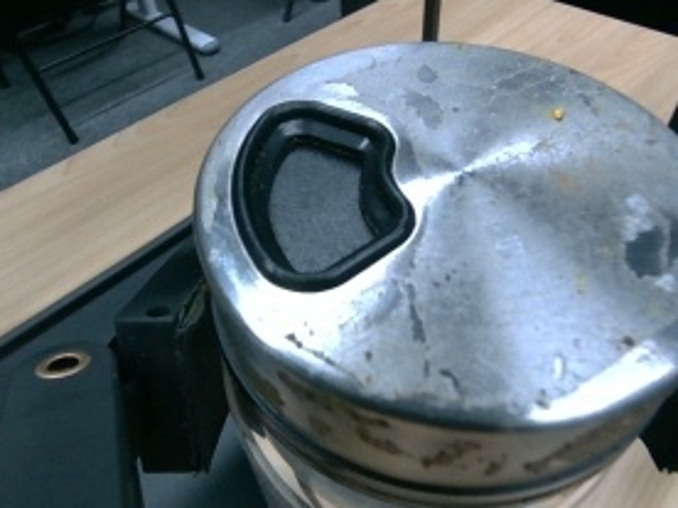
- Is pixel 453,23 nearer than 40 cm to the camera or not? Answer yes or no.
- no
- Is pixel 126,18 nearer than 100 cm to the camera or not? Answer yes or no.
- no
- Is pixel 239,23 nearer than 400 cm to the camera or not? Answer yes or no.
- yes
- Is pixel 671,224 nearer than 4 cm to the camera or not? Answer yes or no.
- no
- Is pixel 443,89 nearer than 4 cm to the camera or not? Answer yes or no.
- no
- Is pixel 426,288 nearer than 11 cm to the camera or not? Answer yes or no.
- yes
